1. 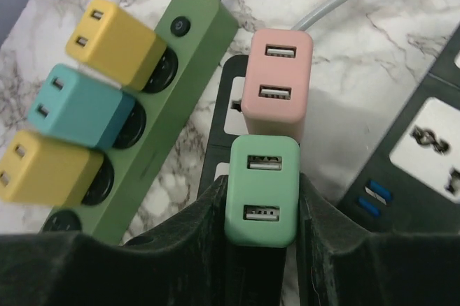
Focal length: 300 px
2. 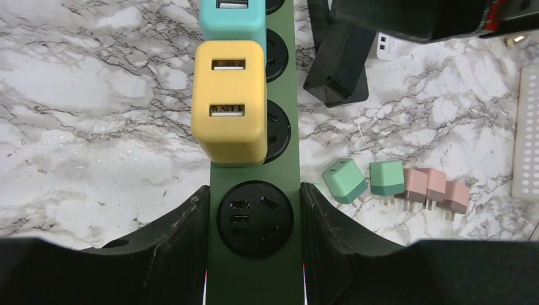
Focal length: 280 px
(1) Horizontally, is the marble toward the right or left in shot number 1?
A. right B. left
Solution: A
